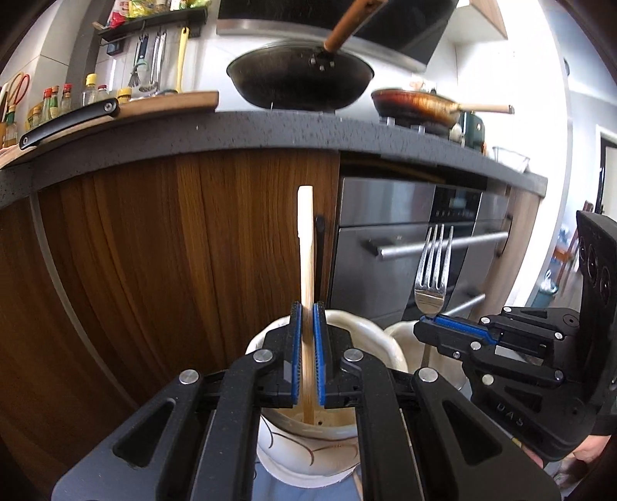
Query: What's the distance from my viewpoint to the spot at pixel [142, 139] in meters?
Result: 0.19 metres
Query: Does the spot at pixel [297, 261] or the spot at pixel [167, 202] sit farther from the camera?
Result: the spot at pixel [297, 261]
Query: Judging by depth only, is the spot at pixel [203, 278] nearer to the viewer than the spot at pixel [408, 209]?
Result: yes
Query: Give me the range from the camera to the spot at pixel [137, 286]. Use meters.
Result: 0.28 metres
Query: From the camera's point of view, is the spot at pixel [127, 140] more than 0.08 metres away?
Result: yes
